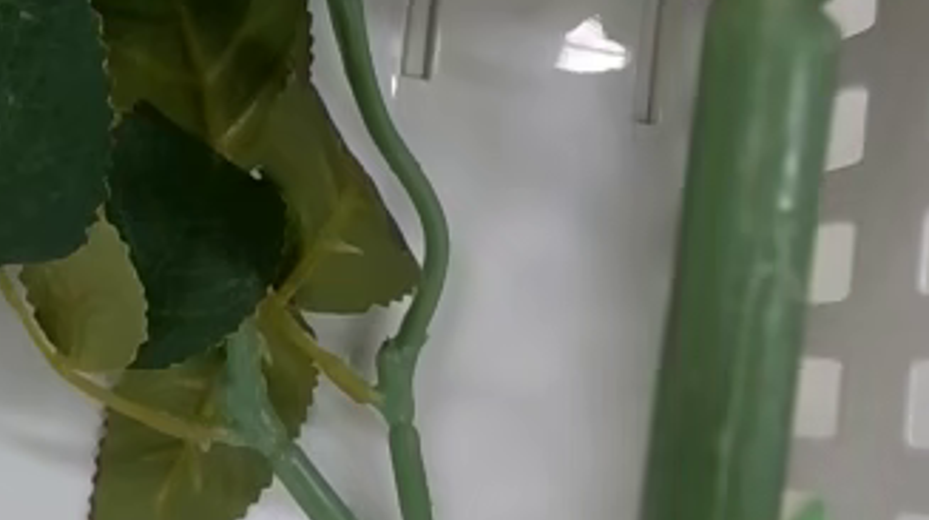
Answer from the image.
Suppose the frame gets spun around a half turn. Would the big green leaf near (345, 245) then be to the left or right of the large leaf near (203, 245)?
Left
If a tool must reach the big green leaf near (345, 245) from the side facing the large leaf near (203, 245), is that left or right, from the camera's view?
Left
